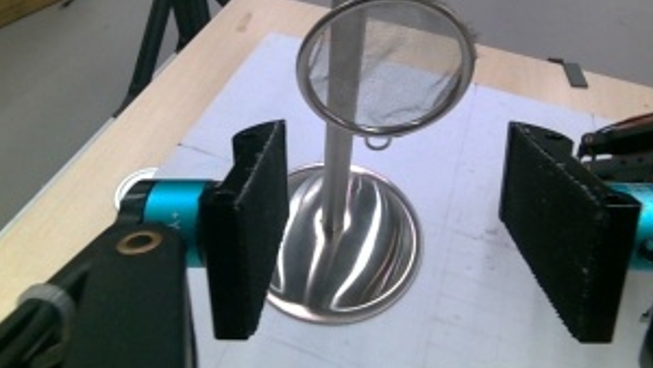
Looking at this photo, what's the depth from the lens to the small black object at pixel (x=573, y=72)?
Estimated at 573 millimetres.
